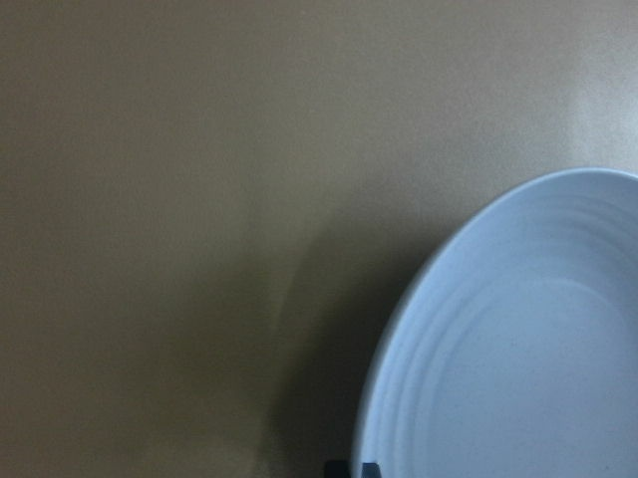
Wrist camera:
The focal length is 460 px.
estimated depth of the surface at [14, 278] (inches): 6
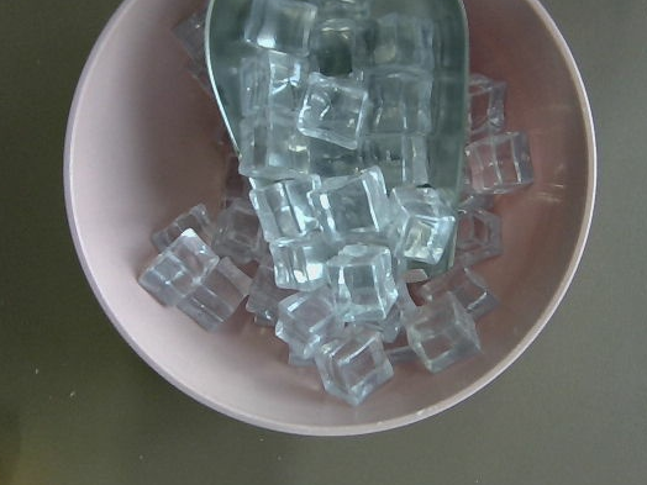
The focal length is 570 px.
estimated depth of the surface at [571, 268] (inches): 8
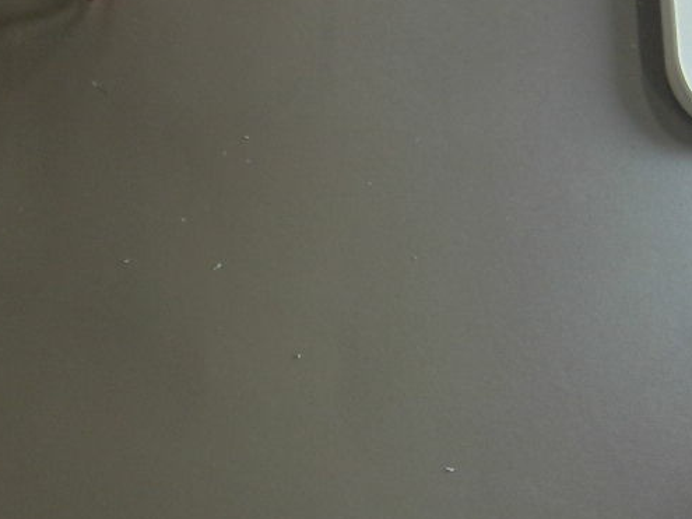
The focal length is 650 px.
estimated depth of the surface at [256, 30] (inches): 10
